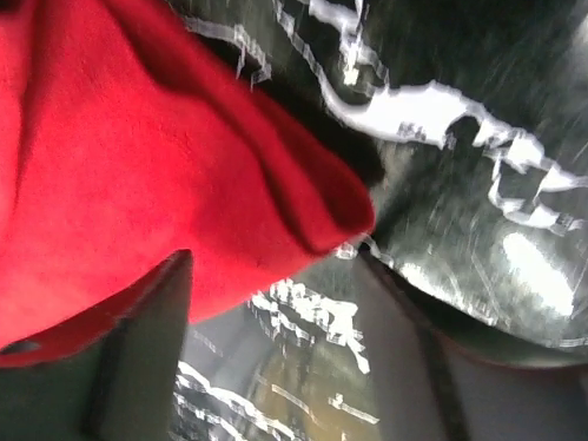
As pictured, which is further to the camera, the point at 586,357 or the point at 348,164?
the point at 586,357

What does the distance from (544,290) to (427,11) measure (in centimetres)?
8.8

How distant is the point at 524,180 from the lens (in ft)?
0.37

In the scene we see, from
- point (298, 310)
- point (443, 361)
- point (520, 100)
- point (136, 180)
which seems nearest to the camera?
point (443, 361)

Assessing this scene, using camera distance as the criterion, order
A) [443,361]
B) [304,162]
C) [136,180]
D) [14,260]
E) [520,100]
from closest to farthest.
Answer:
[443,361], [520,100], [304,162], [136,180], [14,260]

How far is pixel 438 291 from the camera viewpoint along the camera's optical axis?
5.93 inches

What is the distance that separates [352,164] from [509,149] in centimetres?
3.8

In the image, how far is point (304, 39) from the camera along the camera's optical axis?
104mm

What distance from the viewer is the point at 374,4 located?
94 mm

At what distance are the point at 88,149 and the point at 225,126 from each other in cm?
5.2

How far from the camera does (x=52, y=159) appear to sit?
0.15 metres

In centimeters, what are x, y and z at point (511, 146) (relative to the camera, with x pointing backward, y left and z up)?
(-10.7, -5.0, 1.7)

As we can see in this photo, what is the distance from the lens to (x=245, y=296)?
170 millimetres

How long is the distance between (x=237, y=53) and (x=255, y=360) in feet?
0.53

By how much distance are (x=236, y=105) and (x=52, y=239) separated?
118mm

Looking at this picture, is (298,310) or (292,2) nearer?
(292,2)

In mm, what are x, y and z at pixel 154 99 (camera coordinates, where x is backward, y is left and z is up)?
(-124, 38, 33)

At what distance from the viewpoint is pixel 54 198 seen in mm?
169

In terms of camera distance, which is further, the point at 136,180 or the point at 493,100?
the point at 136,180

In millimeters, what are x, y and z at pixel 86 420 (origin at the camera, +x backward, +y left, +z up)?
(-67, 30, -29)

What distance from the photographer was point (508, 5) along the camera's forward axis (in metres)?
0.09

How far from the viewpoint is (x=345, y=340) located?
18.9 cm

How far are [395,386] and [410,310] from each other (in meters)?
0.02
